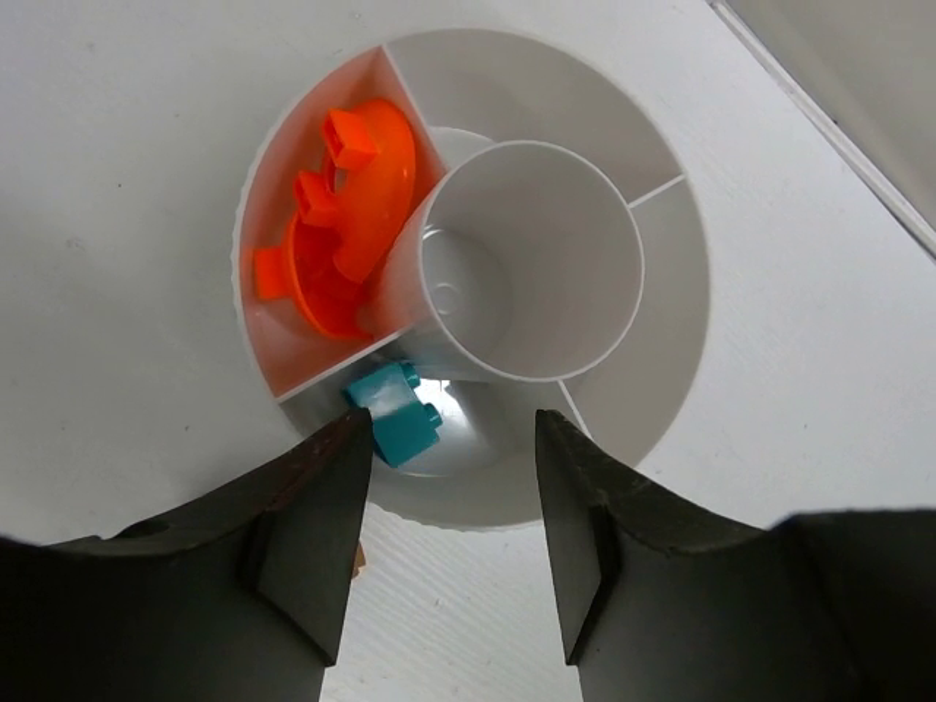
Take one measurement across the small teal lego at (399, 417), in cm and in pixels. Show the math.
Physical size ≈ 3.0 cm
Edge pixels: (374, 372), (419, 452)
Size in the image = √((419 − 374)² + (452 − 372)²) = 92 px
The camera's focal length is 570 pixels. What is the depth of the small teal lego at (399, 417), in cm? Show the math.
Distance = focal length × physical size / size in the image = 570 × 3.0 / 92 = 18.6 cm
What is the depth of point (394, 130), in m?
0.166
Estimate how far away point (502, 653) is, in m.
0.268
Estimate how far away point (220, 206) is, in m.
0.232
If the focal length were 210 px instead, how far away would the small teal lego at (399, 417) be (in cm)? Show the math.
Distance = focal length × physical size / size in the image = 210 × 3.0 / 92 = 6.8 cm
